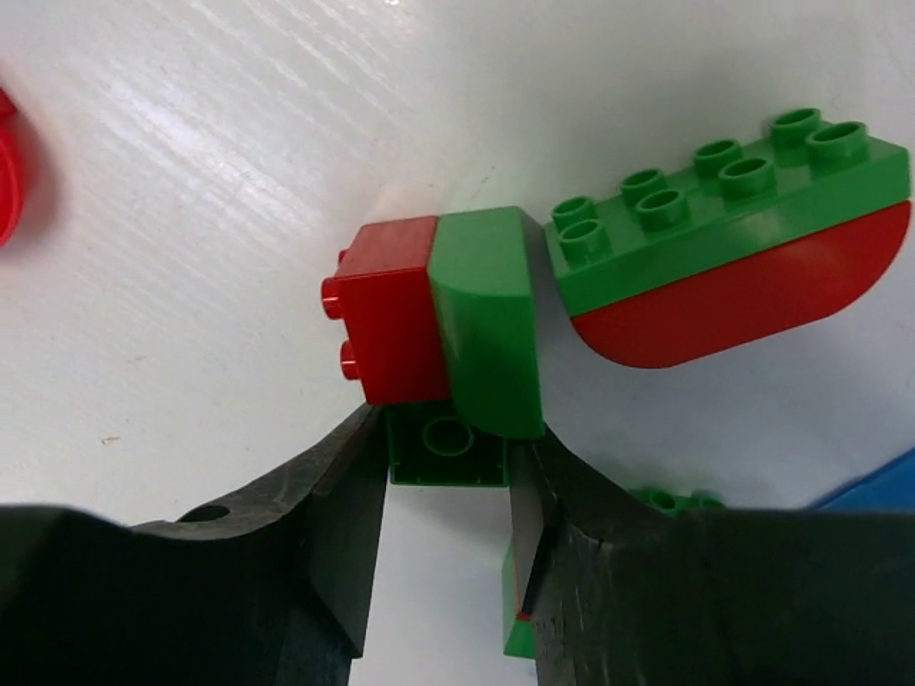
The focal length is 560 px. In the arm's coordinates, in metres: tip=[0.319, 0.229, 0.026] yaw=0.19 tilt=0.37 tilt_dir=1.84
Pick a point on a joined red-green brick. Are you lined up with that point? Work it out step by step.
Joined red-green brick: at (483, 322)
Spot straight below the gripper: (448, 410)
Gap right in the picture ≈ 0.009 m
Gap up in the picture ≈ 0.044 m
Picture right, in the arm's axes = (cos(yaw), sin(yaw)) = (cos(0.19), sin(0.19)) = (0.982, 0.189)
Picture up, in the arm's axes = (-sin(yaw), cos(yaw)) = (-0.189, 0.982)
Move = gap right * picture right + gap up * picture up = 0.009 * (0.982, 0.189) + 0.044 * (-0.189, 0.982) = (0.001, 0.045) m
Target = tip + move = (0.319, 0.229) + (0.001, 0.045) = (0.320, 0.274) m
Distance to move = sqrt(0.001^2 + 0.045^2) = 0.045 m
Lined up (within 0.02 m)? 0.045 >= 0.02, so no
